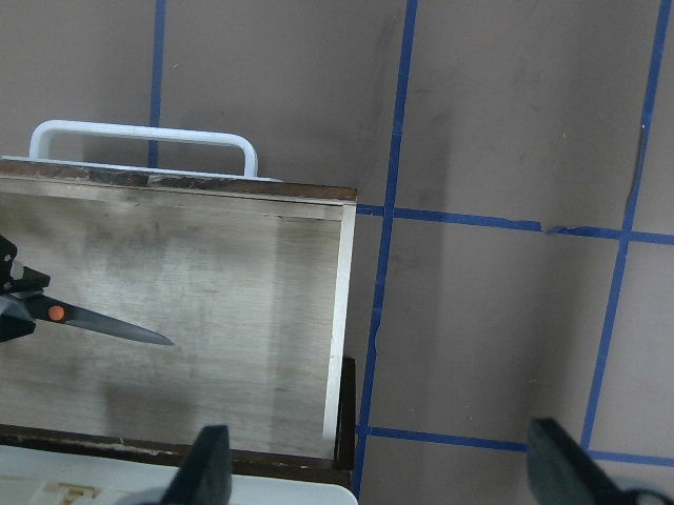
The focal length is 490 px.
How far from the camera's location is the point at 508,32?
46.8 cm

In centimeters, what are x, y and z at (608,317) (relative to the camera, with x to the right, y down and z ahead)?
(27.6, 7.1, 50.6)

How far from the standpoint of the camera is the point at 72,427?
1.346ft

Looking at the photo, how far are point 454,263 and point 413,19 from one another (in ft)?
0.80

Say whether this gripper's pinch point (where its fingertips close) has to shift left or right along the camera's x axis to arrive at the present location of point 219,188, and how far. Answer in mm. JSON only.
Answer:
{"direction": "left", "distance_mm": 95}

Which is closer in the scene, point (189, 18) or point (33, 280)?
point (33, 280)

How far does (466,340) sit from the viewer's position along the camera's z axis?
515 millimetres

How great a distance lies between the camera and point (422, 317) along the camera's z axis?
0.51 m

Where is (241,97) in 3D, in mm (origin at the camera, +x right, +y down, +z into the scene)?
(-102, -153, 488)

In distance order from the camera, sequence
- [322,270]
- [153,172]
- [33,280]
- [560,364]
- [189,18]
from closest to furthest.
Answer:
[33,280] → [153,172] → [322,270] → [189,18] → [560,364]

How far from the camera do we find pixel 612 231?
493 millimetres

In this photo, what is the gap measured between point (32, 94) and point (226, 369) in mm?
353

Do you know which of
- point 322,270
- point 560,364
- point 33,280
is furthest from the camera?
point 560,364

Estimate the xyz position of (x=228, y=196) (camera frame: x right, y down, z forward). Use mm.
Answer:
(-82, -38, 347)

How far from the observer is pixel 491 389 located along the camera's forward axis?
0.52 meters

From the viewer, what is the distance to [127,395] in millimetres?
405

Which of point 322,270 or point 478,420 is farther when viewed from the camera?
point 478,420

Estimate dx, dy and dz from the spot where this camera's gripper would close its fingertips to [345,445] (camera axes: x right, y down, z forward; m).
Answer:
(-0.009, 0.081, 0.190)

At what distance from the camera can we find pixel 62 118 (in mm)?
498

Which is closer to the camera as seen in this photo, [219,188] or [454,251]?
[219,188]

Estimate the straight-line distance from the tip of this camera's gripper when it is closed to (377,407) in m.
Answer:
0.39

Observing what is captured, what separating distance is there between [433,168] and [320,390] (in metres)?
0.24

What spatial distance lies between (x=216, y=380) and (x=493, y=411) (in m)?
0.30

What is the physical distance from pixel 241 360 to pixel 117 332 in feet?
0.35

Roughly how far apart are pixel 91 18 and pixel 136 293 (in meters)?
0.29

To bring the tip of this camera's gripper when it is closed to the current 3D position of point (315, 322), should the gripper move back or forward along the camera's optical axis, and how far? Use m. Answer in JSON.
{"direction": "forward", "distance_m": 0.239}

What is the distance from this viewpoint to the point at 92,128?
1.177 feet
